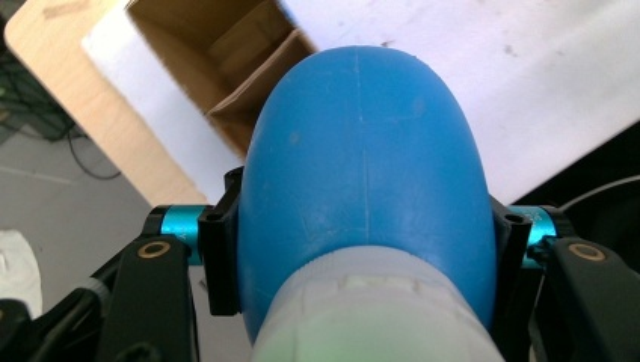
camera to point (494, 30) distance pls
Measure in millimetres. Leave out the unit. -> 373
Check whether point (501, 189) lies at a greater depth than the bottle at (363, 151). -> yes
What's the range from the camera to point (168, 141)? Measure in millimetres. Leave out the unit. -> 484
